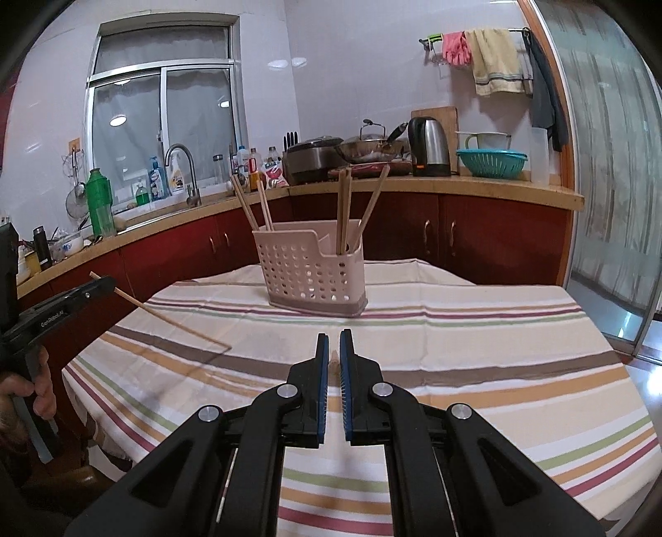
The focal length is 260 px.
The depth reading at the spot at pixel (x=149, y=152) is one hundred sixteen centimetres.
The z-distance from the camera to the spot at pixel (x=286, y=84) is one hundred fifty-two centimetres.
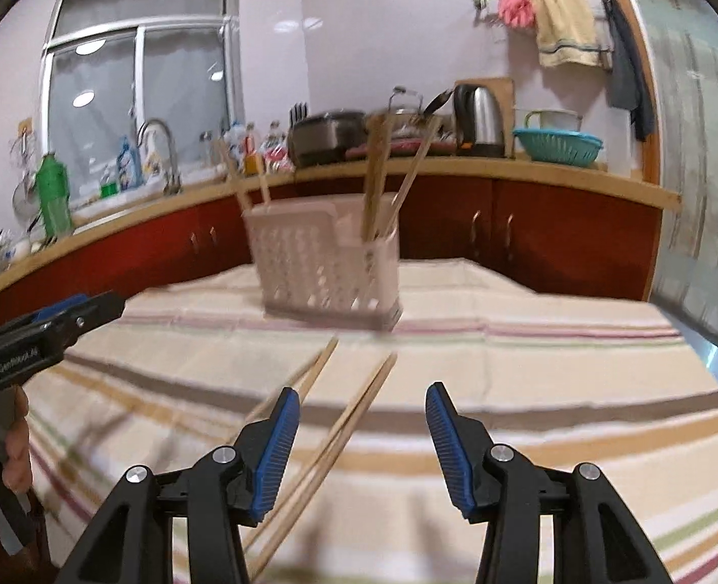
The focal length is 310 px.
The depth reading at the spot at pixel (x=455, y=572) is eleven centimetres.
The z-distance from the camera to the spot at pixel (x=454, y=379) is twenty-seven centimetres.
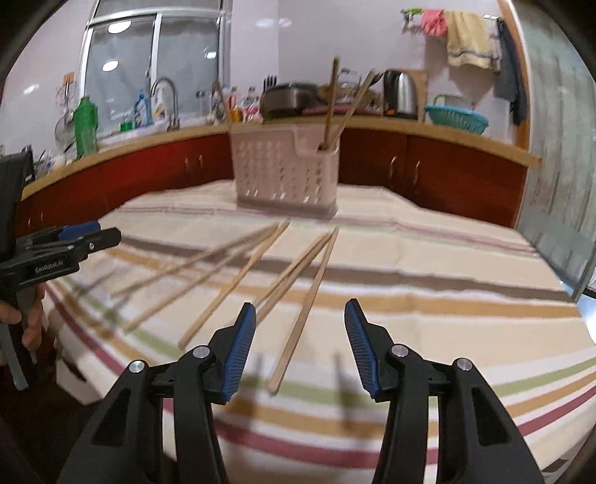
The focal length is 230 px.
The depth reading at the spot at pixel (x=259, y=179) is thirty-seven centimetres.
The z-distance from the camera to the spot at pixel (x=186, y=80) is one hundred eighteen centimetres.
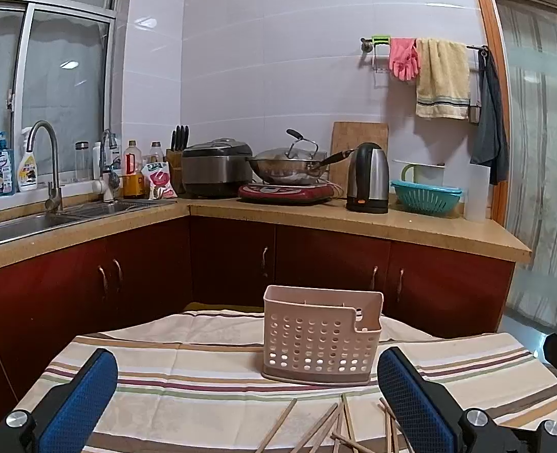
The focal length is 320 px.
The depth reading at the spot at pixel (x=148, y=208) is one hundred one centimetres.
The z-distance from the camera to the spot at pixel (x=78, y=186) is one hundred twenty-four centimetres.
